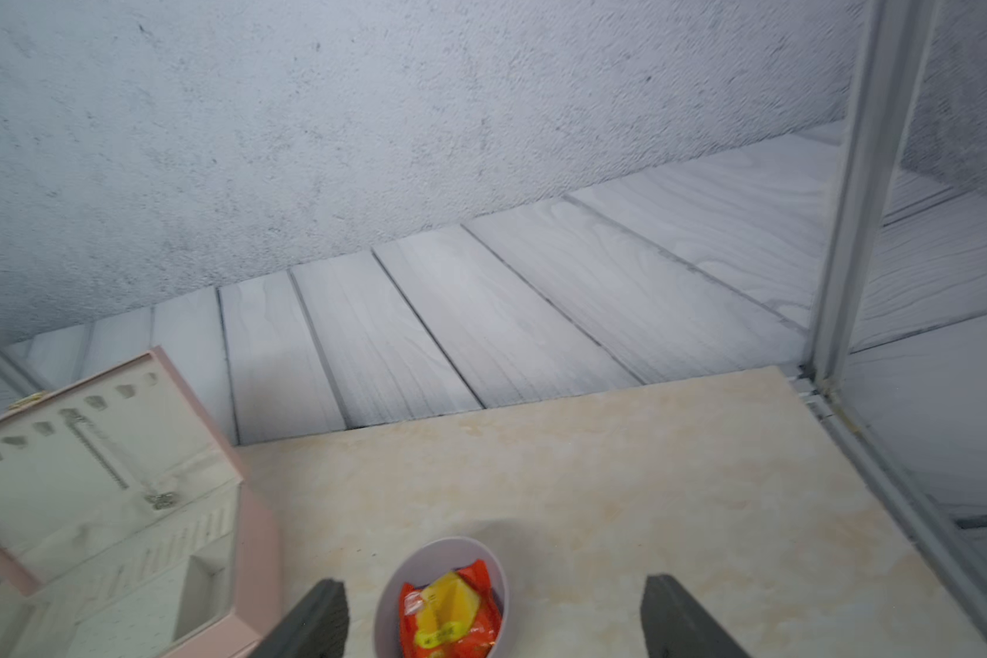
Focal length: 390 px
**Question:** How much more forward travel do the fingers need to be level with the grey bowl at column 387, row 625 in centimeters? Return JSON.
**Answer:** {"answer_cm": 13.0}

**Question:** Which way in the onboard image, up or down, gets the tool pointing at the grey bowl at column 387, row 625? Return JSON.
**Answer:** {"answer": "down"}

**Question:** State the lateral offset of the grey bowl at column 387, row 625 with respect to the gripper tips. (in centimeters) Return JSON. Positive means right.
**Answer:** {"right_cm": -8.6}

